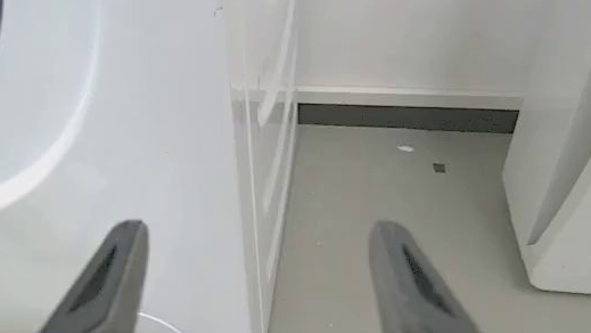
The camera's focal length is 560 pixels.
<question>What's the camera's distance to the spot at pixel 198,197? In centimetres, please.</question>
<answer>38.9 centimetres</answer>
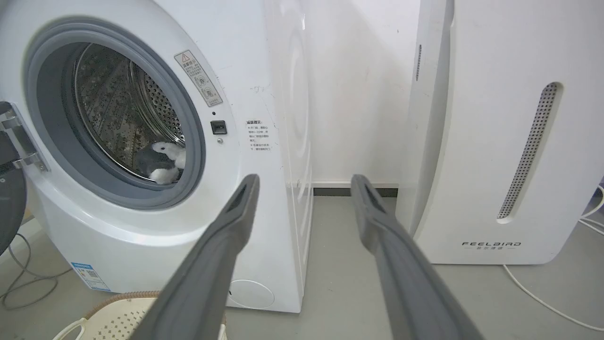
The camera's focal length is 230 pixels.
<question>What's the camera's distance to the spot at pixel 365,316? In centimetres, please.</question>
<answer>55.6 centimetres</answer>
